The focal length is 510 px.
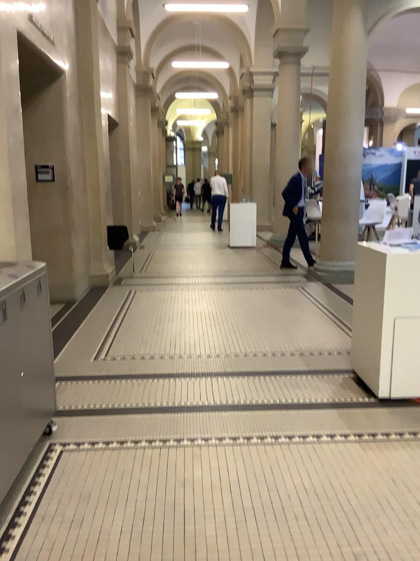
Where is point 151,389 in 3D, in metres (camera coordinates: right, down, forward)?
(-0.42, 0.79, 3.71)

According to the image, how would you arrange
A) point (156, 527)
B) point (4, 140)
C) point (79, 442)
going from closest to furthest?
1. point (156, 527)
2. point (79, 442)
3. point (4, 140)

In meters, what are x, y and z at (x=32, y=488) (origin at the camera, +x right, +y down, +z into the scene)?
(-0.86, 1.01, 2.49)

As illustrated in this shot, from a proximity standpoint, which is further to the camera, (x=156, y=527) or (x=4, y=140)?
(x=4, y=140)

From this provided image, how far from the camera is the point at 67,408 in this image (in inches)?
134

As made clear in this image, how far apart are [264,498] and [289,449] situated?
0.50 metres

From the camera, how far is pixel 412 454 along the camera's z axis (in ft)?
9.25

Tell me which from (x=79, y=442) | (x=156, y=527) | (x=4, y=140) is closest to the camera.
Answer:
(x=156, y=527)

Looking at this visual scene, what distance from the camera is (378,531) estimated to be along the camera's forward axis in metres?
2.17

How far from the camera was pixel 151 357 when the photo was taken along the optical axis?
4.35 metres

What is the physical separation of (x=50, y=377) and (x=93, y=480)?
612 millimetres

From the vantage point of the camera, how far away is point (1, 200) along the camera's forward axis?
3204 millimetres

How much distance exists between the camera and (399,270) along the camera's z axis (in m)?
3.24

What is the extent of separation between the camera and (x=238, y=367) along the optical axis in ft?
13.6

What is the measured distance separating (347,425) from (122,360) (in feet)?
6.46

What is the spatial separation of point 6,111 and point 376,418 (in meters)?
3.00

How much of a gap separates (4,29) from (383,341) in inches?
140

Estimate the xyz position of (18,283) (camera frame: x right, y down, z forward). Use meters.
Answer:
(-0.91, 0.01, 2.43)

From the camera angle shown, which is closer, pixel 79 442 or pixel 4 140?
pixel 79 442

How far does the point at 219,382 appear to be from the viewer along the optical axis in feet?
12.7

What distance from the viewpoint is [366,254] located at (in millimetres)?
3702

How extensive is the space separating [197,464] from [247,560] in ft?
2.47
